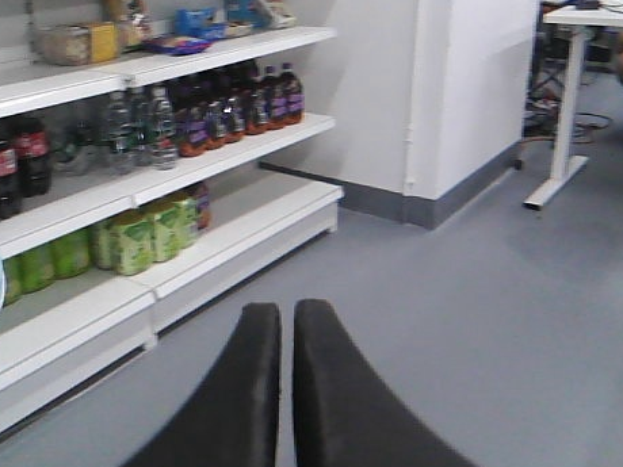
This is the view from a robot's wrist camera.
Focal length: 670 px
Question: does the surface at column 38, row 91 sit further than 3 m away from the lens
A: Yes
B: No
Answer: B

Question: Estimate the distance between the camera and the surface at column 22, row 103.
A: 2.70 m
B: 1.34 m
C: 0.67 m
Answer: B

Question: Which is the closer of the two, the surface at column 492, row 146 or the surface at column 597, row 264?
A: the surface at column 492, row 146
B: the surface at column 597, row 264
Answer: B

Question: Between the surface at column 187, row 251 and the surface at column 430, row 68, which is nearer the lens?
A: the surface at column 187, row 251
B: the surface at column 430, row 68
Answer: A

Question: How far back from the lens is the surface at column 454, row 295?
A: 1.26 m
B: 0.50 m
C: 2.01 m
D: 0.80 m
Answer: C

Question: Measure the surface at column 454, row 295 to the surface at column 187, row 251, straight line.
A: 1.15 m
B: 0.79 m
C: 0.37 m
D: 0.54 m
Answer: B

